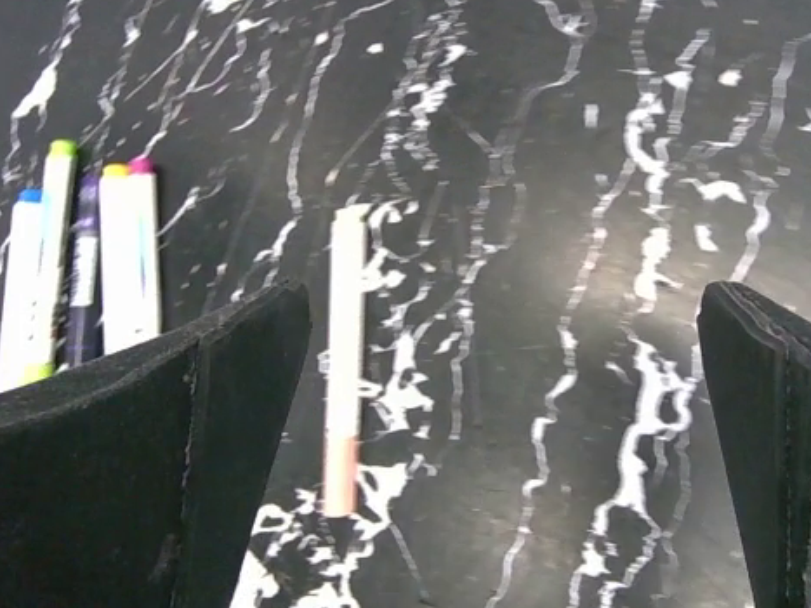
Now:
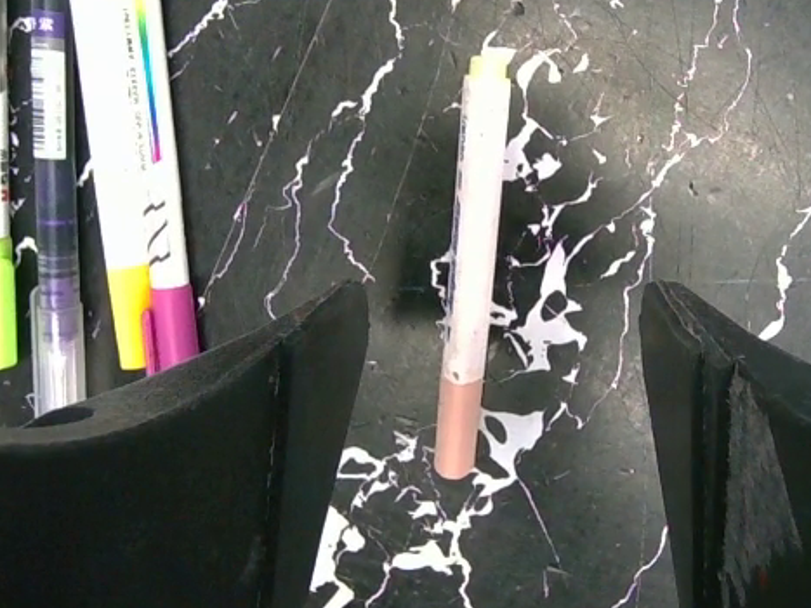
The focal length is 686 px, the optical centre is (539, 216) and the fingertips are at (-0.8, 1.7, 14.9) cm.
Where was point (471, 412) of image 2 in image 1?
[350, 463]
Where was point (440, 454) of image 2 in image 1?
[328, 500]
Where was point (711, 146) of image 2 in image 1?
[504, 252]
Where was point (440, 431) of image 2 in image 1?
[327, 481]
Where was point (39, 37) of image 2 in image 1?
[82, 231]
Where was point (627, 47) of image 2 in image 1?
[441, 193]
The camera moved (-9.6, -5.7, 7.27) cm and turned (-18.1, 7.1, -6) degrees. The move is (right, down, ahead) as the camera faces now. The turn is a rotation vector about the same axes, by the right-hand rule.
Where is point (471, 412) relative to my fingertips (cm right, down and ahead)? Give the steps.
Same point in image 1: (350, 463)
Lens distortion: small
Without the rotation = (350, 463) rotated by (18.1, -7.1, 6) degrees = (254, 217)
Parallax in x = 254 - 471 = -217 px
Pixels from centre = 254 - 539 = -285 px
Depth = (focal length · move right - pixels from centre · move ahead) / parallax = (686 · (-9.6) - (-285) · 7.27) / (-217) = (-6585.6 - (-2071.95)) / (-217) = -4513.65 / (-217) = 20.8 cm
Right of the camera = (x - centre x) · depth / focal length = (471 - 539) · 20.8 / 686 = -2.1 cm
Down from the camera = (y - centre y) · depth / focal length = (412 - 216) · 20.8 / 686 = 5.9 cm
From the fingertips = (right, down, depth) - fingertips = (-2.1, 5.9, 20.8) - (-0.8, 1.7, 14.9) = (-1.3, 4.2, 5.9) cm
If I closed now, would that point be between the fingertips? no
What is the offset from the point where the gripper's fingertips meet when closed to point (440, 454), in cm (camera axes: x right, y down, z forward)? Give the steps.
Same point in image 1: (328, 500)
Lens distortion: small
Without the rotation = (328, 500) rotated by (18.1, -7.1, 6) degrees = (232, 249)
Parallax in x = 232 - 440 = -208 px
Pixels from centre = 232 - 539 = -307 px
Depth = (focal length · move right - pixels from centre · move ahead) / parallax = (686 · (-9.6) - (-307) · 7.27) / (-208) = (-6585.6 - (-2231.89)) / (-208) = -4353.71 / (-208) = 20.9 cm
Right of the camera = (x - centre x) · depth / focal length = (440 - 539) · 20.9 / 686 = -3.0 cm
Down from the camera = (y - centre y) · depth / focal length = (454 - 216) · 20.9 / 686 = 7.3 cm
From the fingertips = (right, down, depth) - fingertips = (-3.0, 7.3, 20.9) - (-0.8, 1.7, 14.9) = (-2.2, 5.6, 6.0) cm
If I closed now, would that point be between the fingertips? no
